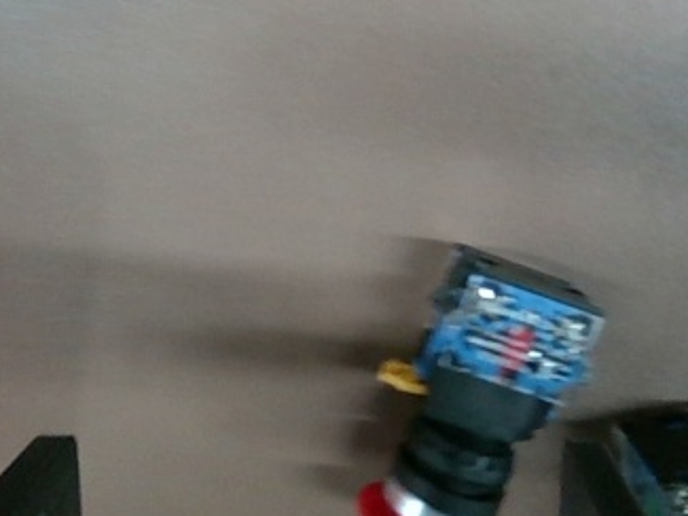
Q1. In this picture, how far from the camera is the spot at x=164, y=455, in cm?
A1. 23.3 centimeters

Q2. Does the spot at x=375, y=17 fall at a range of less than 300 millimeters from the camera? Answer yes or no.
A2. yes

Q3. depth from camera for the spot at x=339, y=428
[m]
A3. 0.232 meters

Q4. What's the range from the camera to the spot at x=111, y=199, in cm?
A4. 21.2 centimeters

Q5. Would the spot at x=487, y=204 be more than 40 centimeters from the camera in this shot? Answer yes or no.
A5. no

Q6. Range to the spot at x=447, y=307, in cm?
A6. 20.3 centimeters

